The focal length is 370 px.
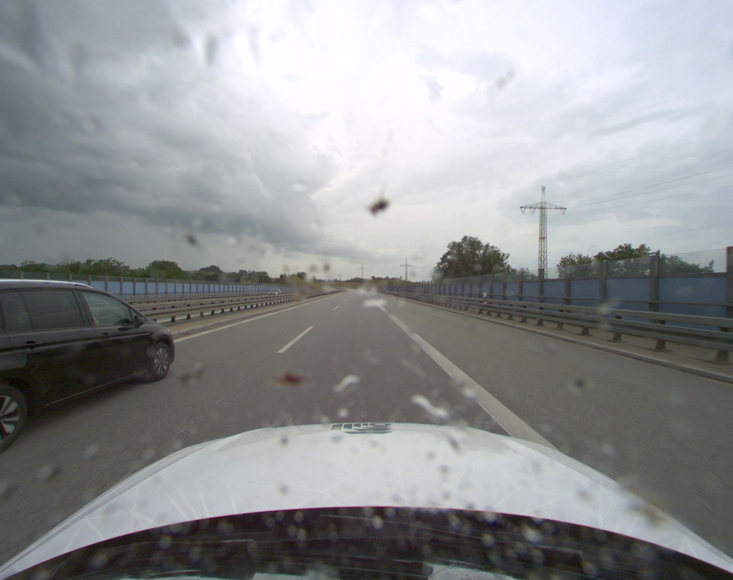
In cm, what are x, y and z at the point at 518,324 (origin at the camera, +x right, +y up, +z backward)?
(575, -128, -1407)

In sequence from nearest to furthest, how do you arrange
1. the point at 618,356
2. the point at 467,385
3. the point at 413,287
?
the point at 467,385
the point at 618,356
the point at 413,287

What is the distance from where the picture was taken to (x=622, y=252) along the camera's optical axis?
255ft

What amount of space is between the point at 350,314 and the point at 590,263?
6953cm

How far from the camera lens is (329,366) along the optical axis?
713cm

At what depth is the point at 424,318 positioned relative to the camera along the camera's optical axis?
17910mm

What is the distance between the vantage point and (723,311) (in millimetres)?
8093

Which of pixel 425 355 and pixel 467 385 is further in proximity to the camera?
pixel 425 355

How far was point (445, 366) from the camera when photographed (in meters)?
7.05

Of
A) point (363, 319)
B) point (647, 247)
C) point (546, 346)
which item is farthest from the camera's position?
point (647, 247)

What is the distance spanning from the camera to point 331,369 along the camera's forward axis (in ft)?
22.7

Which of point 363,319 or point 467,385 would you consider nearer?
point 467,385

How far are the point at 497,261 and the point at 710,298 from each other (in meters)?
33.8

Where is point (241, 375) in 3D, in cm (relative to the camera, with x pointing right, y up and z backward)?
(-220, -148, -639)

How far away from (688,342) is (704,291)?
226 centimetres

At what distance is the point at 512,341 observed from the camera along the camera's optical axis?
10.1 metres

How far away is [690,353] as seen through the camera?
304 inches

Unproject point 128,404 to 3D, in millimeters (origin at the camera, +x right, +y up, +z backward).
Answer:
(-3179, -1506, -4813)

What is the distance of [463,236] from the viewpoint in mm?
46997

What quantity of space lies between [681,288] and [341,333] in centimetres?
924

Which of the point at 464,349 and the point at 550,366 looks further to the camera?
the point at 464,349

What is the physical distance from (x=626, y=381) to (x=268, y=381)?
18.7 ft

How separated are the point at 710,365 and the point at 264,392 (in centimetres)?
766
